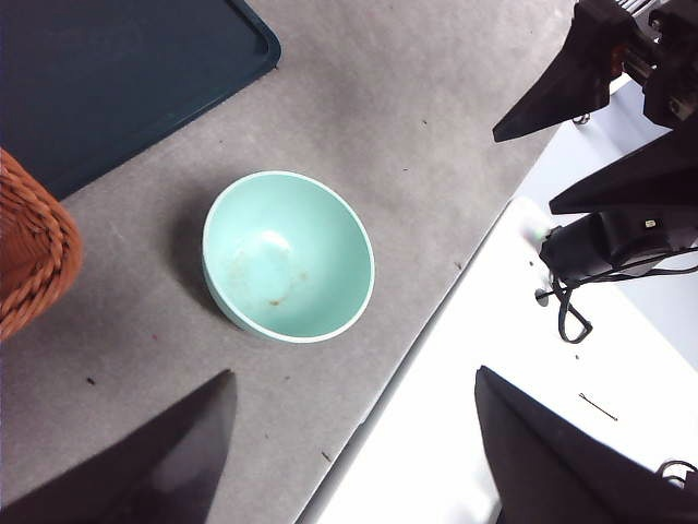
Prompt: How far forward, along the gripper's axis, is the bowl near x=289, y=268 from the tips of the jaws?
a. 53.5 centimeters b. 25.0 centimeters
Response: b.

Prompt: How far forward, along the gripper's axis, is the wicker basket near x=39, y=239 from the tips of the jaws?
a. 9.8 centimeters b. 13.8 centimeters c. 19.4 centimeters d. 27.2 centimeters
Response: b.

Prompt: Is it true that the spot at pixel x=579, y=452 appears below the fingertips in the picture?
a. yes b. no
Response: a.

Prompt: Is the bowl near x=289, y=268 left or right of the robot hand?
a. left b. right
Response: a.

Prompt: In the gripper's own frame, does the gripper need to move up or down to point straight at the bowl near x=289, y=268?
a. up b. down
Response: b.

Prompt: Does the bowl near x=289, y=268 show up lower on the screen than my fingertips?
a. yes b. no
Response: b.

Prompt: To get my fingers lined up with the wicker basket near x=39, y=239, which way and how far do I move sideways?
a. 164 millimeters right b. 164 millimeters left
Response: b.

